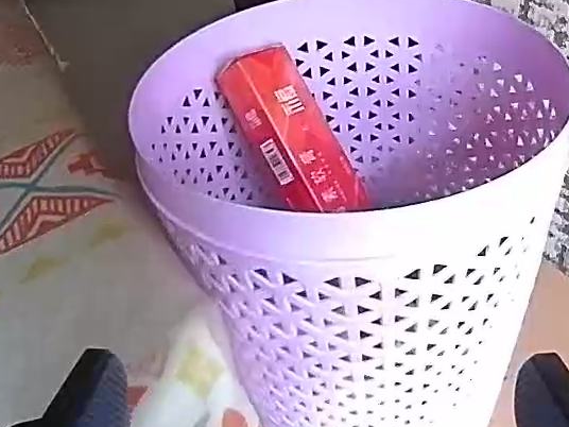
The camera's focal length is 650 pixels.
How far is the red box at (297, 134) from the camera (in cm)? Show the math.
Physical size ≈ 4.2 cm
Opposite edges: (260, 156), (325, 119)
Apparent size = √((325 - 260)² + (156 - 119)²) = 75 px
Depth = focal length × physical size / apparent size = 650 × 4.2 / 75 = 36.4 cm
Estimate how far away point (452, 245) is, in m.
0.229
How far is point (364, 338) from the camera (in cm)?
25.9
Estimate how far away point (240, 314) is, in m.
0.274
